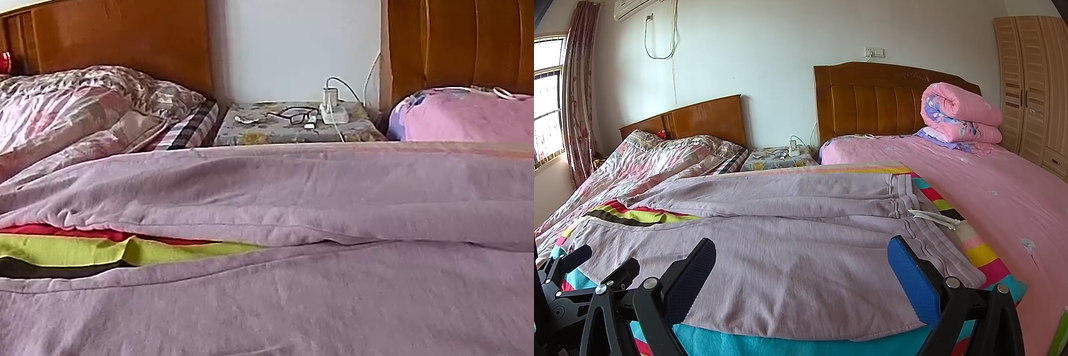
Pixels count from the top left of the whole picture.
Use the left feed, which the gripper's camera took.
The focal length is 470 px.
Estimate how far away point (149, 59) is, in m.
1.54
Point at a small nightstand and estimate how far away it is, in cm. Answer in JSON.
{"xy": [295, 122], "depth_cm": 142.5}
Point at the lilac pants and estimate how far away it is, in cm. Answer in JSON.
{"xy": [287, 341], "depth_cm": 28.9}
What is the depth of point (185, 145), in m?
1.24
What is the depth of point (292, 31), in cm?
155.1
